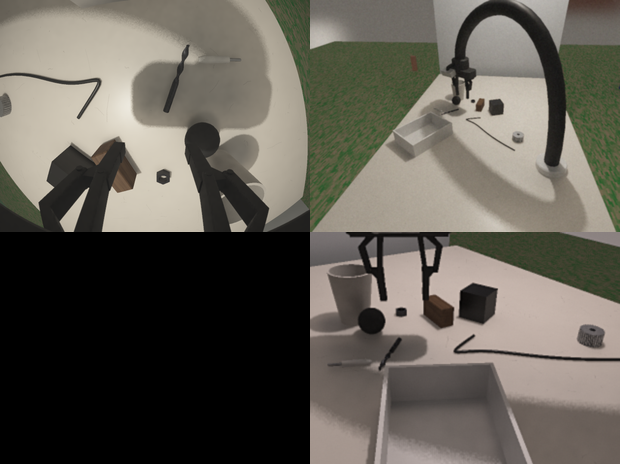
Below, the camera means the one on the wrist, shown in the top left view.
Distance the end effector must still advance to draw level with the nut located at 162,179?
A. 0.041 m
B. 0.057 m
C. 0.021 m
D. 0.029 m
B. 0.057 m
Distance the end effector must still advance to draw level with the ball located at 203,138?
0.022 m
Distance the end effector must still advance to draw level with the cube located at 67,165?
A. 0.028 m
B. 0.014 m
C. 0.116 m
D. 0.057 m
A. 0.028 m
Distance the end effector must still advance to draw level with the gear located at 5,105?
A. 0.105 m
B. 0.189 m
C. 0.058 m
C. 0.058 m
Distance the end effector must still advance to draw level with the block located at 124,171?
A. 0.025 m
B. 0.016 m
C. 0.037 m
C. 0.037 m
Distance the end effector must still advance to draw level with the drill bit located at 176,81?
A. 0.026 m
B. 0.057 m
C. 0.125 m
B. 0.057 m
